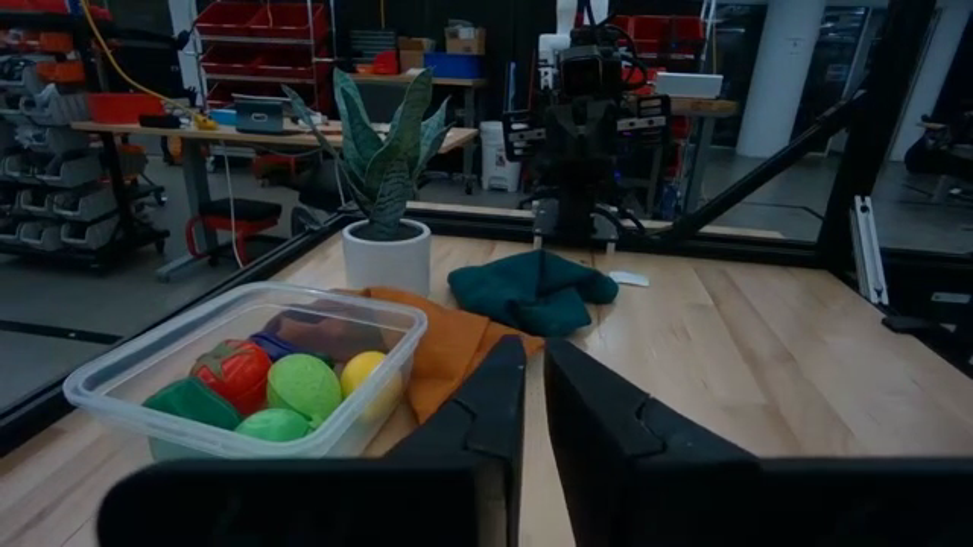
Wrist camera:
Input: For alignment with the red tomato, how should the TCP move sideways and vertically in the tool frame?
Output: That's 189 mm to the left and 119 mm down.
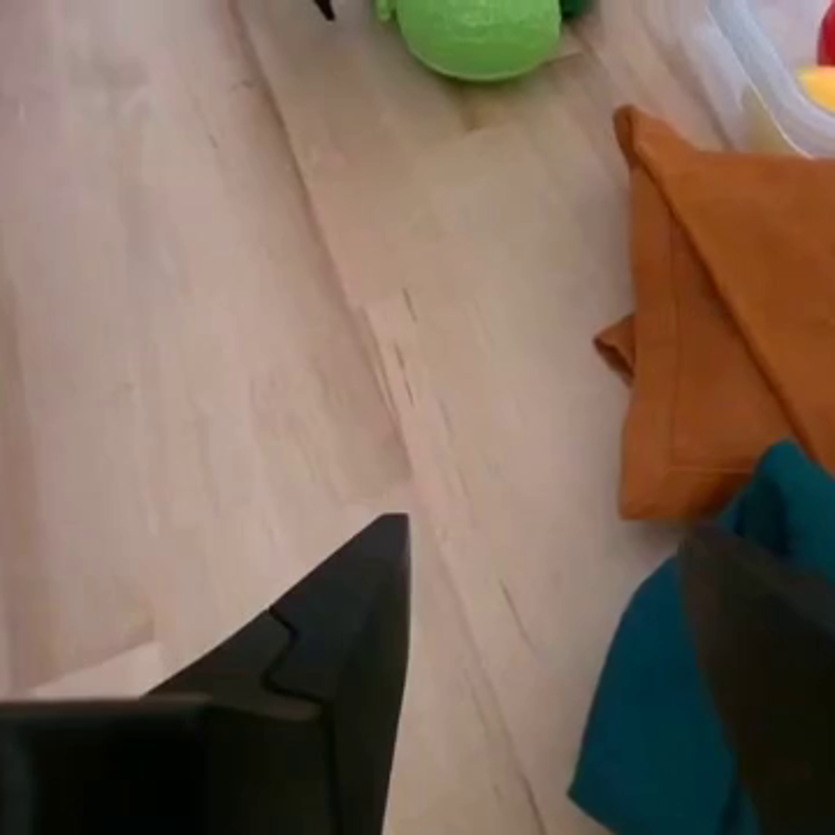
Input: For alignment with the dark green cloth seen at (655,768), how should the TCP move sideways and vertically in the tool frame?
Output: That's 36 mm to the right and 89 mm down.
